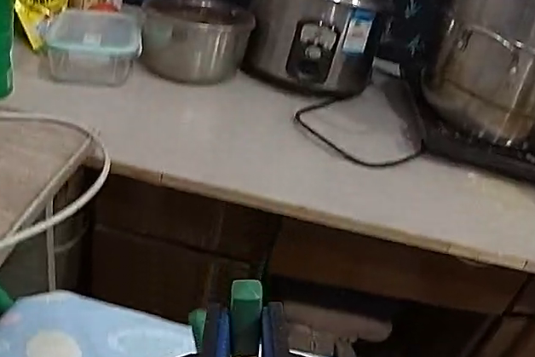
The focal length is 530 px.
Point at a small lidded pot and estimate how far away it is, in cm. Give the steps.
Pixel: (196, 34)
Edge pixels: (141, 32), (249, 36)
Size in pixels = sqrt((249 - 141)^2 + (36 - 32)^2) = 108 px
Actual size ≈ 17.3 cm
Distance = focal length * actual size / size in pixels = 530 * 17.3 / 108 = 84.9 cm
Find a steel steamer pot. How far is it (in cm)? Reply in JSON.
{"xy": [515, 38], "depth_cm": 67.7}
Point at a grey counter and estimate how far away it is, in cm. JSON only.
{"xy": [268, 149], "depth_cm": 70.4}
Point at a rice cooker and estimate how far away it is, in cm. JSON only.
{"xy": [319, 21], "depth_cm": 79.8}
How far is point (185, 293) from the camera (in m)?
0.85
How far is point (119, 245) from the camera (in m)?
0.81
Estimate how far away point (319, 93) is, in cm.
87.9
